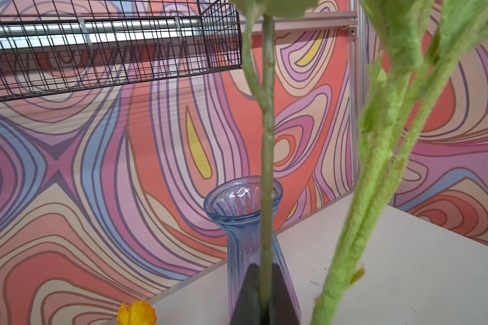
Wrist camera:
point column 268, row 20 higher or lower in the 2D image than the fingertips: higher
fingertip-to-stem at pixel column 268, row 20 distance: 92mm
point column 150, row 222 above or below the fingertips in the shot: above
